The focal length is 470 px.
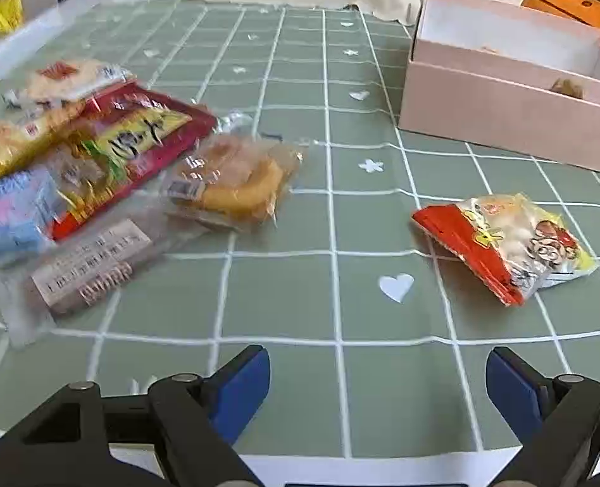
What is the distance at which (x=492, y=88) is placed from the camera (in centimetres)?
27.2

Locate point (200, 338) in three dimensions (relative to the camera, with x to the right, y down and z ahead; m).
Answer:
(-0.040, 0.037, 0.182)

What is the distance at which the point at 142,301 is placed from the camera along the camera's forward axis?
0.641 feet

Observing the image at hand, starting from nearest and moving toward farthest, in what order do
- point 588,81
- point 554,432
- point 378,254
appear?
point 554,432
point 378,254
point 588,81

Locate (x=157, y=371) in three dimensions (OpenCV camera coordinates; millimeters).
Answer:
(-55, 48, 170)

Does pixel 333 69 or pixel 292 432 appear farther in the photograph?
pixel 333 69

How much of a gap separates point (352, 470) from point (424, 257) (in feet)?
0.361

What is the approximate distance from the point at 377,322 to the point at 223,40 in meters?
0.364

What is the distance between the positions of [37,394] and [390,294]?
0.504 feet

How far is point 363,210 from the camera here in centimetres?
24.3

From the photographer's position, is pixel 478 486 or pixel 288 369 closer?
pixel 478 486

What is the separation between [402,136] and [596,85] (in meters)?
0.137

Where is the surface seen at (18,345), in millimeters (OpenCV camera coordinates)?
(-123, 43, 174)

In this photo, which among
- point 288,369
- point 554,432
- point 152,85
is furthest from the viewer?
point 152,85

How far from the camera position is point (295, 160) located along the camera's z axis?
27.2 cm

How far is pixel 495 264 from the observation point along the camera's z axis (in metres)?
0.194

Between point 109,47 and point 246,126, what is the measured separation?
25.1cm

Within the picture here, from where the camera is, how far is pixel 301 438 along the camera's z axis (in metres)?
0.151

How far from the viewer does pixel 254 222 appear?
0.227 m

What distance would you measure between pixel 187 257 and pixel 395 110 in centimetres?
19.7

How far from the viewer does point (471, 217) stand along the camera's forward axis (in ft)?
0.700

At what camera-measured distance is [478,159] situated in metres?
0.287

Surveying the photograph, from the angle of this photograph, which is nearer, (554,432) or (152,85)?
(554,432)
